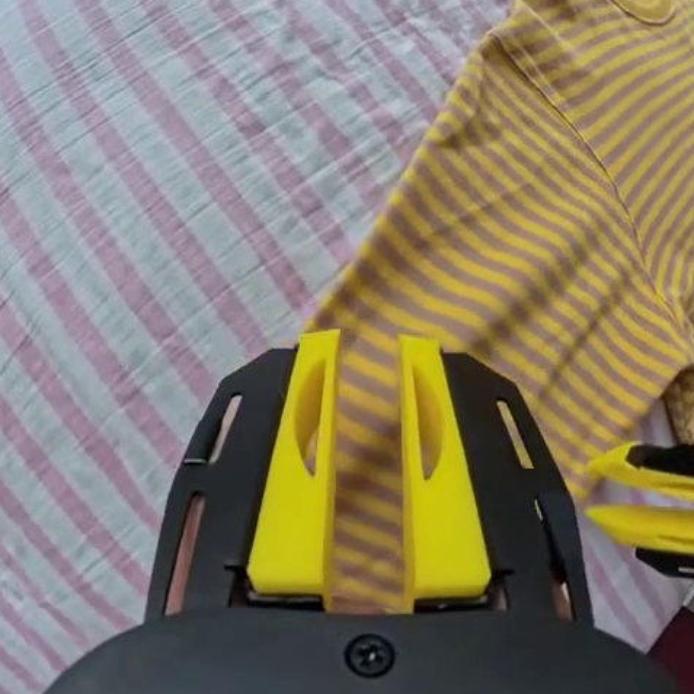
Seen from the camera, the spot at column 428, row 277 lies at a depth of 6.6 inches.
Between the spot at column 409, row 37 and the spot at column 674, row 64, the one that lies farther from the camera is the spot at column 674, row 64.
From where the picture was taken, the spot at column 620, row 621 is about 8.4 inches away.
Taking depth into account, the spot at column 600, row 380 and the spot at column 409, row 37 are 8.0 inches apart.
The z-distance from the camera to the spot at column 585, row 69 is 7.4 inches.
